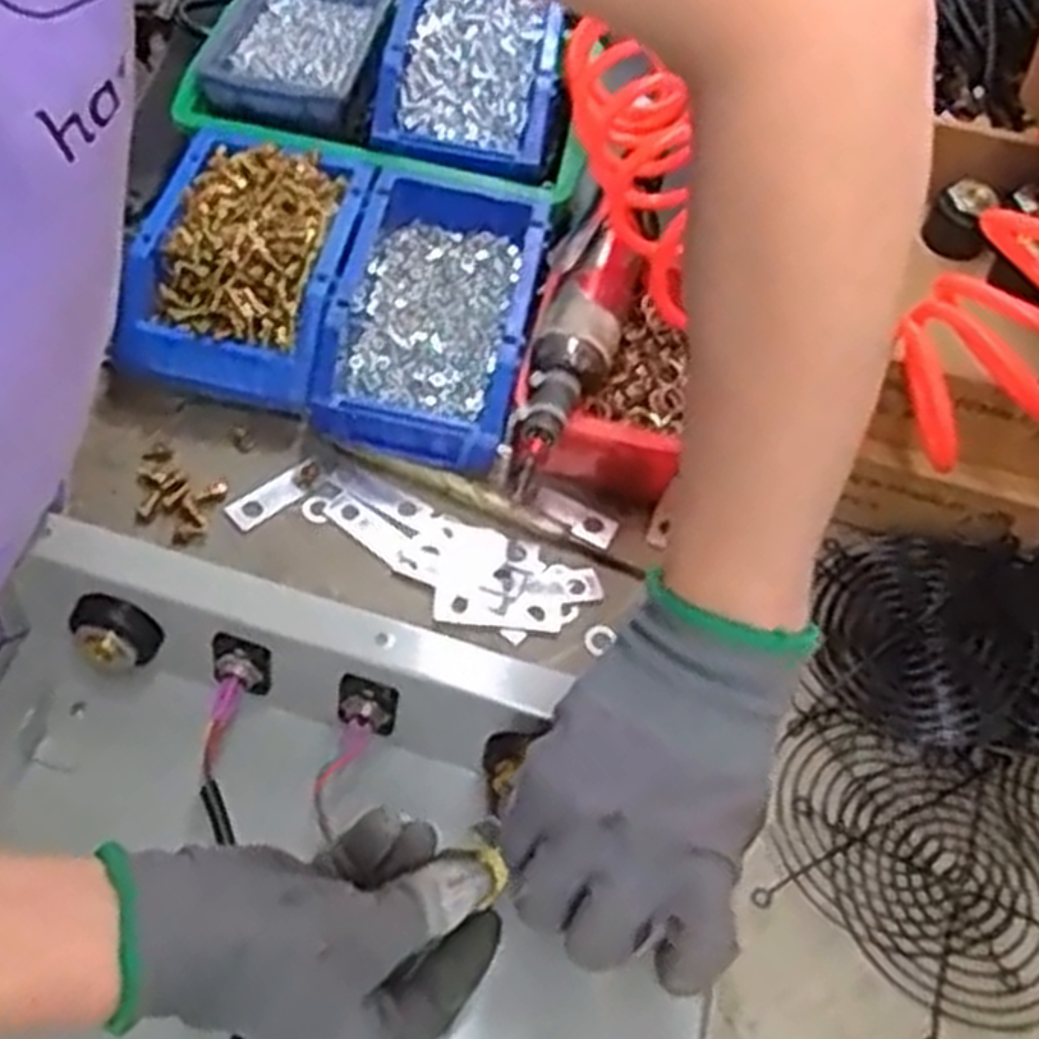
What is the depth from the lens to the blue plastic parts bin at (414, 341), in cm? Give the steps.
Edges: (458, 185), (396, 455)
Actual size parallel to the image plane ≈ 15.2 cm
Apparent size = √((458 − 396)² + (455 − 185)²) = 277 px
Focal length ≈ 1200 px
Depth = focal length × actual size / apparent size = 1200 × 15.2 / 277 = 65.8 cm
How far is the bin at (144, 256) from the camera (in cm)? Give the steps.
Edges: (250, 136), (175, 387)
Actual size parallel to the image plane ≈ 14.6 cm
Apparent size = √((250 − 175)² + (387 − 136)²) = 262 px
Depth = focal length × actual size / apparent size = 1200 × 14.6 / 262 = 66.9 cm
